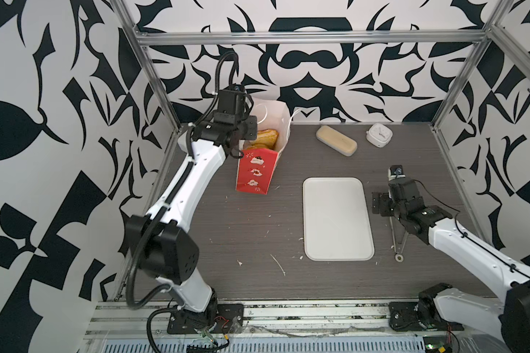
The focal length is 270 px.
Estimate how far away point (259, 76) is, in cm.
109.9
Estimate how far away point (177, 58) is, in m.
1.041
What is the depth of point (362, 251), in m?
0.862
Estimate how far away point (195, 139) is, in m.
0.555
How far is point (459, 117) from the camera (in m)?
1.124
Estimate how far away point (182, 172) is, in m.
0.501
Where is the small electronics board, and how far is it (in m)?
(438, 349), 0.710 m
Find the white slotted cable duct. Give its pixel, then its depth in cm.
(330, 345), 71.5 cm
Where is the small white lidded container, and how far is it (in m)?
(379, 135), 1.148 m
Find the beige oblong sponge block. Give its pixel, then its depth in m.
(332, 139), 1.140 m
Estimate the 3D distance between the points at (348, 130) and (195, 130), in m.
0.752
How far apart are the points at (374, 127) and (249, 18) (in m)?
0.648
